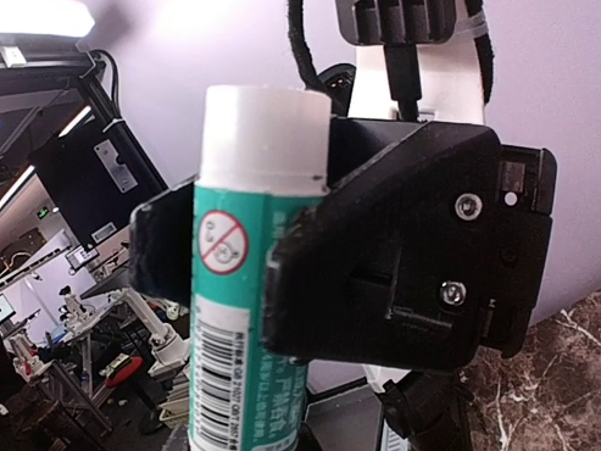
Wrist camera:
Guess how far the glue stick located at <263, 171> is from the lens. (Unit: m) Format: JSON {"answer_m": 0.063}
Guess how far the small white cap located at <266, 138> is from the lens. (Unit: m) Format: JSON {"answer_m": 0.062}
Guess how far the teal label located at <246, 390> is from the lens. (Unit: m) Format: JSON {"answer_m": 0.069}
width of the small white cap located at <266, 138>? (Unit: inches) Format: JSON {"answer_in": 0.8}
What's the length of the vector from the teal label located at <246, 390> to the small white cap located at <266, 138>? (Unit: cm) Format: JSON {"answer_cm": 4.2}
